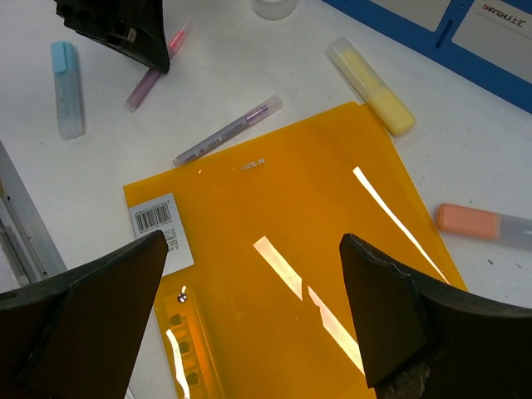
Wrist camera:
- Is the orange highlighter near (510, 230) right of the claw?
(A) Yes (B) No
- (A)
- Which side of the thin orange plastic folder near (255, 322) is the orange highlighter near (510, 230) on in the image, left or right?
(A) right (B) left
- (A)
